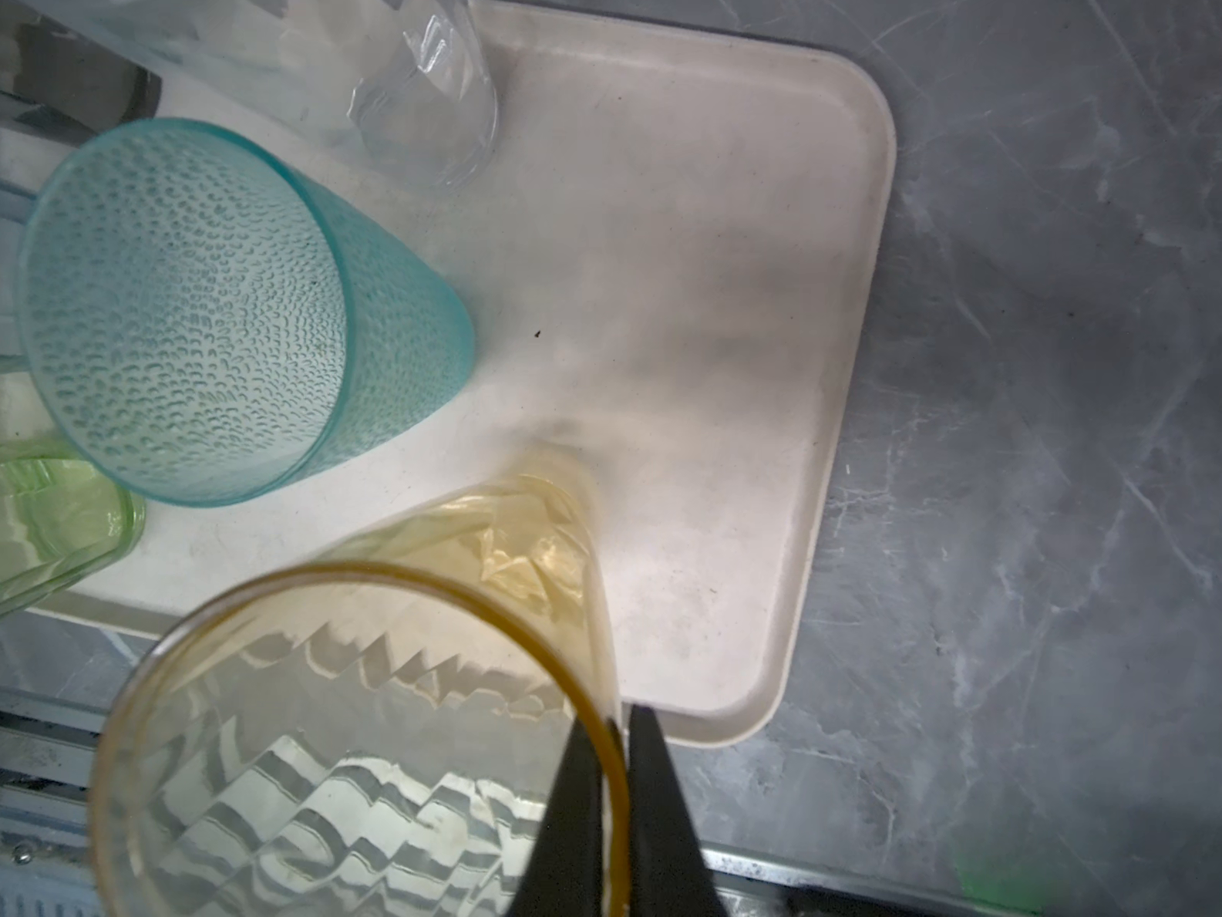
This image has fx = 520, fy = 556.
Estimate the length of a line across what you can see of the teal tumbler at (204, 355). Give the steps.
Real size ≈ 8.0 cm
Edge pixels: (118, 481), (321, 187)
Apparent size = sqrt((321 - 118)^2 + (481 - 187)^2) = 357 px
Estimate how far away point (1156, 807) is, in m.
0.235
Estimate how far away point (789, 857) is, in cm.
24.8
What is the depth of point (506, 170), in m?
0.216
